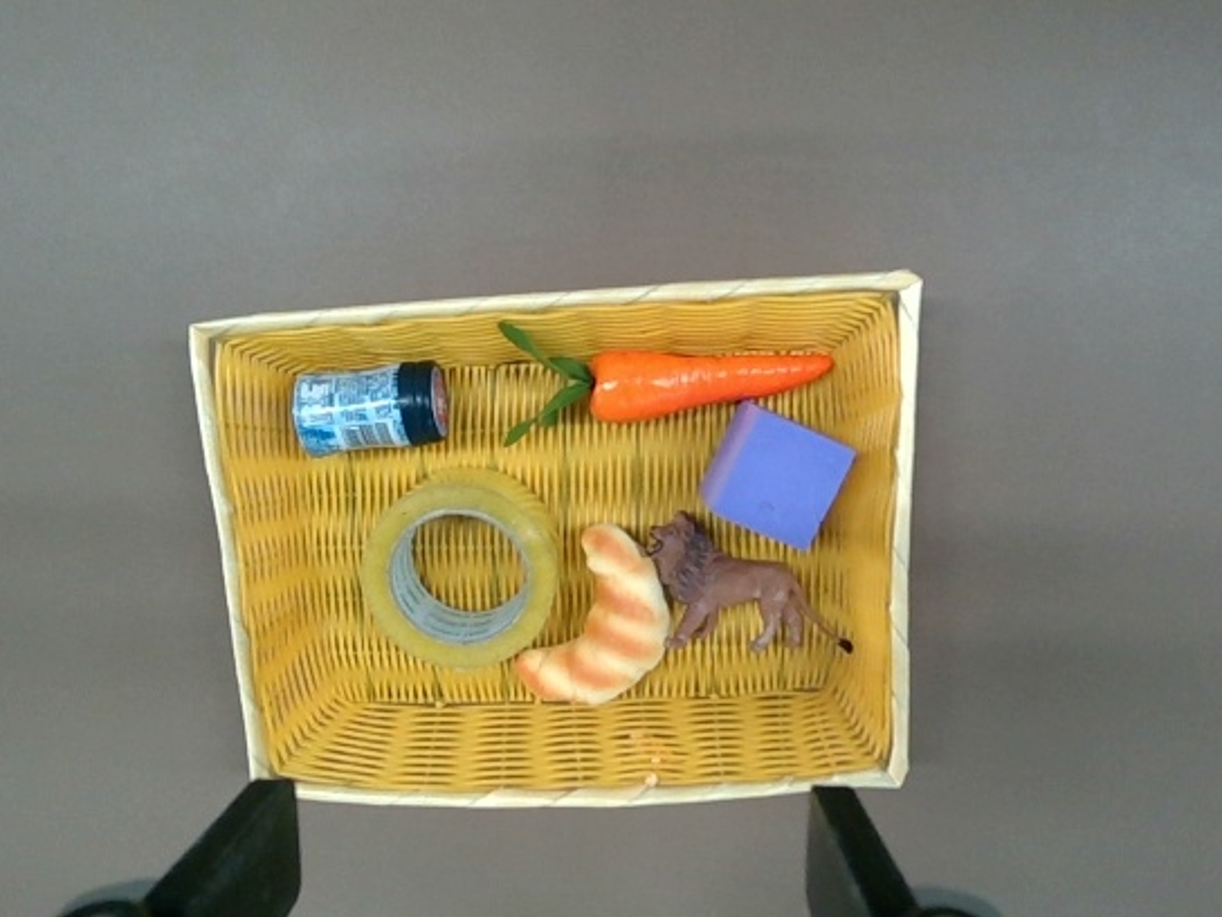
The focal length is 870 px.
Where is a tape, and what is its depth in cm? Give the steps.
Location: (445, 637)
Edge pixels: (418, 658), (508, 477)
Apparent size = sqrt((508 - 418)^2 + (658 - 477)^2) = 202 px
Actual size: about 11.8 cm
Distance = focal length * actual size / apparent size = 870 * 11.8 / 202 = 50.8 cm
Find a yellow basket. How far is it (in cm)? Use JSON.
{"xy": [351, 720], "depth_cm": 55.1}
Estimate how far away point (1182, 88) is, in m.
0.49
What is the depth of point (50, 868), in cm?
59.0
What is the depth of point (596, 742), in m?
0.53
